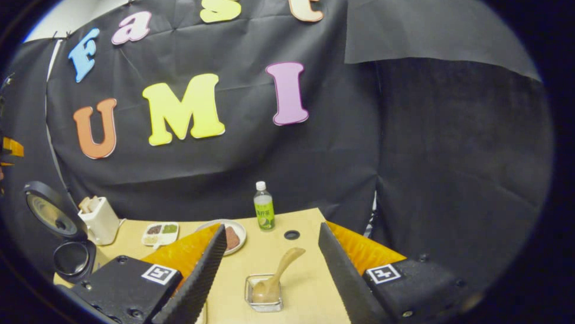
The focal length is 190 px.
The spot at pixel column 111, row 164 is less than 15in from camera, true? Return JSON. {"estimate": false}
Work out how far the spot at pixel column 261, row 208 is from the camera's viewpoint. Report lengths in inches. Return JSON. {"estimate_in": 24.2}
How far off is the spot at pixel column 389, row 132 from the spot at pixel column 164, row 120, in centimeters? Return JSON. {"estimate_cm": 104.4}
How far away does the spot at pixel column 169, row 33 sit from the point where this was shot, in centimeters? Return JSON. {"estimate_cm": 53.9}
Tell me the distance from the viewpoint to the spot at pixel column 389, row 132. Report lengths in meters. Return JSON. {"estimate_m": 0.818}
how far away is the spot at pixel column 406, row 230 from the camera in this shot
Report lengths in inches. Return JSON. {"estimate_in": 29.7}
